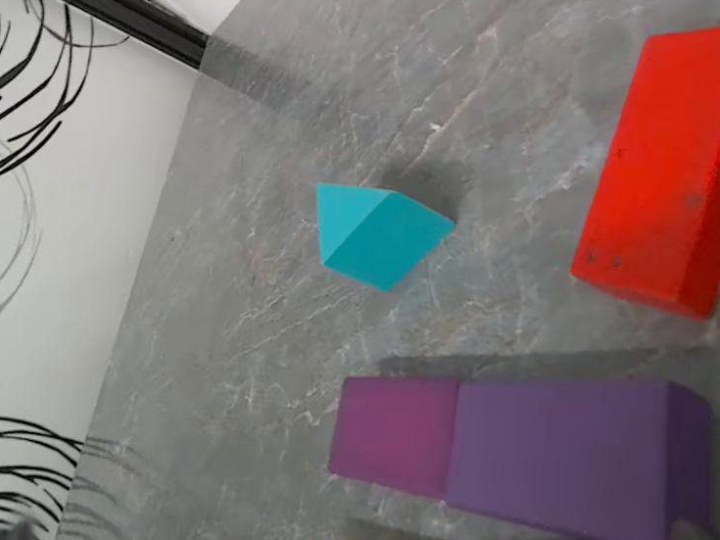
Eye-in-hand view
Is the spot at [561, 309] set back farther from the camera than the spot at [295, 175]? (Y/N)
N
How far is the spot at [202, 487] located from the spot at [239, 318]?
8.0 cm
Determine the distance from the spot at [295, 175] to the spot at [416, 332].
16.0 cm
